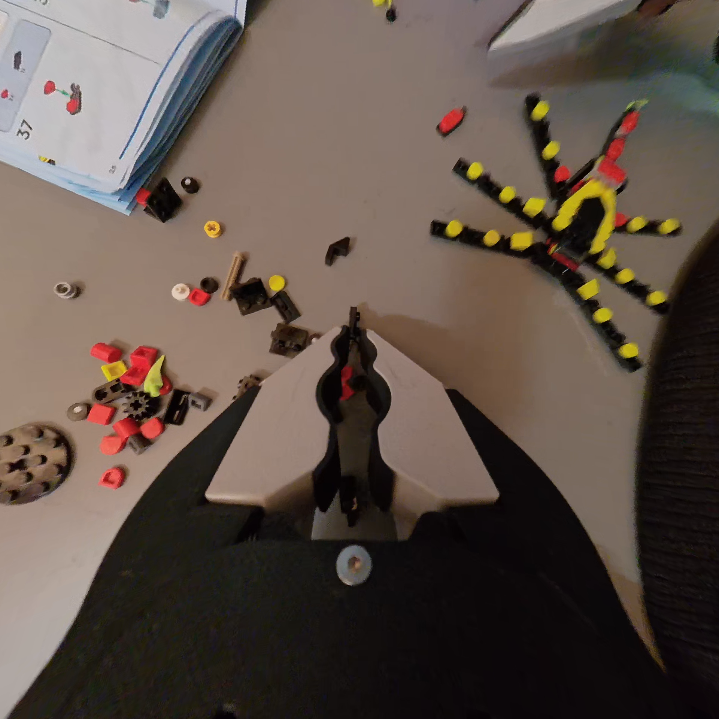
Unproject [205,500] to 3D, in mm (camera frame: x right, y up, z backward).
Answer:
(-33, -30, -64)

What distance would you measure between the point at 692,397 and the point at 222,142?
28.6 cm

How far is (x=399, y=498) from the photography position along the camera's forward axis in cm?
7.1

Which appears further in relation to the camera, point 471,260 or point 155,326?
point 471,260

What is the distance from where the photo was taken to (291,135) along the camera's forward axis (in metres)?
0.175

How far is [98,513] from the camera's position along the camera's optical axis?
0.429ft

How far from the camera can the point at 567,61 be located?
215 millimetres

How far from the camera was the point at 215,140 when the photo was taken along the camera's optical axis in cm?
16.7

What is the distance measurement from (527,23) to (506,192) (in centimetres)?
7.4

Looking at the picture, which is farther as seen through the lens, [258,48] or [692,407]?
[258,48]

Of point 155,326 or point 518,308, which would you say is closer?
point 155,326

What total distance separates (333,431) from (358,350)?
55 mm

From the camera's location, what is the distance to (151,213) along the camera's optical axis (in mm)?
152

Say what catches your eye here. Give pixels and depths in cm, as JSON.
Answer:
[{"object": "dark round plate", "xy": [31, 463], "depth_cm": 12.6}, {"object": "grey table", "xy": [350, 136], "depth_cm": 18.0}]

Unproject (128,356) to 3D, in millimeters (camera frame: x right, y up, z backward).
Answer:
(-110, 2, -143)

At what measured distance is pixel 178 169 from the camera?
16.1 centimetres

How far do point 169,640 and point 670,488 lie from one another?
0.709 ft

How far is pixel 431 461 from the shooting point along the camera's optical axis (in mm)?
72
